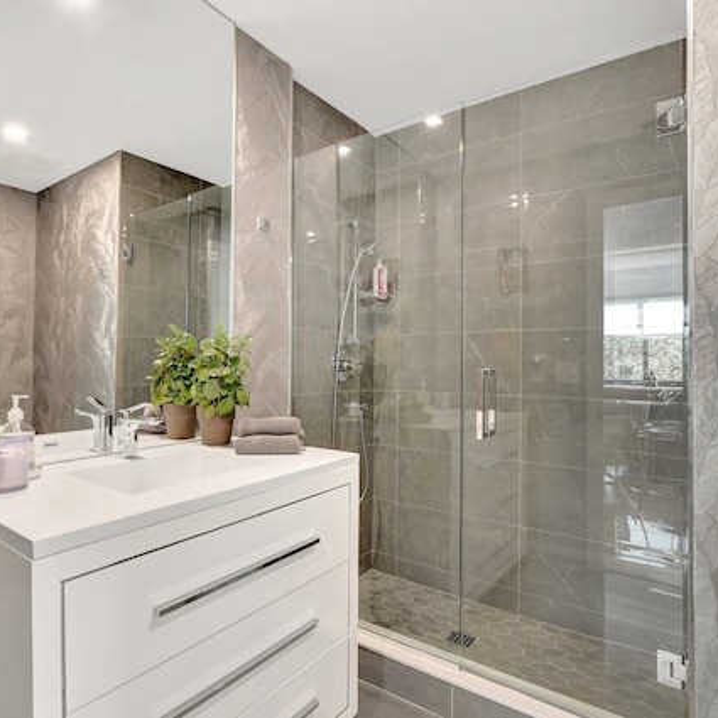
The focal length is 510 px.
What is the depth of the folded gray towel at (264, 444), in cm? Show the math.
Edges: (233, 445), (303, 444)
Physical span ≈ 21.3 cm
Span in pixels = √((303 − 233)² + (445 − 444)²) = 70 px
Distance = focal length × physical span ÷ span in pixels = 510 × 21.3 ÷ 70 = 155.2 cm
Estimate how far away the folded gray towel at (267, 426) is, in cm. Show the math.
Edges: (237, 426), (303, 426)
Physical span ≈ 20.4 cm
Span in pixels = 303 − 237 = 66 px
Distance = focal length × physical span ÷ span in pixels = 510 × 20.4 ÷ 66 = 157.6 cm
